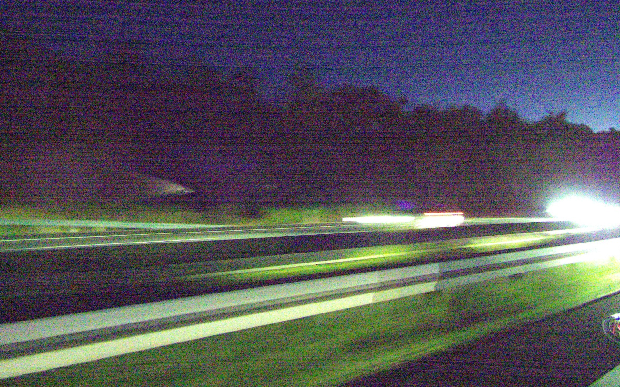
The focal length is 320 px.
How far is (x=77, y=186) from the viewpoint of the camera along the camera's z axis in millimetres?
21281

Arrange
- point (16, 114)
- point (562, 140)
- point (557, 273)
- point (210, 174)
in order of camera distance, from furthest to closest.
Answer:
point (562, 140) > point (210, 174) > point (16, 114) > point (557, 273)

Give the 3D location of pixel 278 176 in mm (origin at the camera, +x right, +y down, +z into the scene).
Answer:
(-3036, -1663, 28824)

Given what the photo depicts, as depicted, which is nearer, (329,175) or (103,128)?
(103,128)

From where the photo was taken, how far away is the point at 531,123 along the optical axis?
5734cm

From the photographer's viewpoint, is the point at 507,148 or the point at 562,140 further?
the point at 562,140

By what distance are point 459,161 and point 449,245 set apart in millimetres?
39630

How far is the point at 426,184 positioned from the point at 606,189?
181 feet

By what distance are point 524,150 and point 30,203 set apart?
55.7 m

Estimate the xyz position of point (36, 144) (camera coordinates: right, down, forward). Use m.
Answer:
(-17.54, -3.12, 20.22)

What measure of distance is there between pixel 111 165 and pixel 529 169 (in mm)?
54998

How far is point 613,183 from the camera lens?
218ft

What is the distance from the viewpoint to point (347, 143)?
31.9 m

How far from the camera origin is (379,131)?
1469 inches

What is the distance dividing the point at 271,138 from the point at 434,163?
21.4 m

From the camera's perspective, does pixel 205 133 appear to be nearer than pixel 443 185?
Yes

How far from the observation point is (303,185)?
2923 centimetres

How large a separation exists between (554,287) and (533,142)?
207 feet

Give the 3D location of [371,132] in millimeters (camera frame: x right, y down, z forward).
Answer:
(6295, -6497, 33792)

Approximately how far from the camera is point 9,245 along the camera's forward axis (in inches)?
432

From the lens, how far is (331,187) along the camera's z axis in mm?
31203

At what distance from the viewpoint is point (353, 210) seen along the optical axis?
31.7 metres

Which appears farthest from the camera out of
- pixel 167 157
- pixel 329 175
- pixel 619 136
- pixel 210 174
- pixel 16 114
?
pixel 619 136
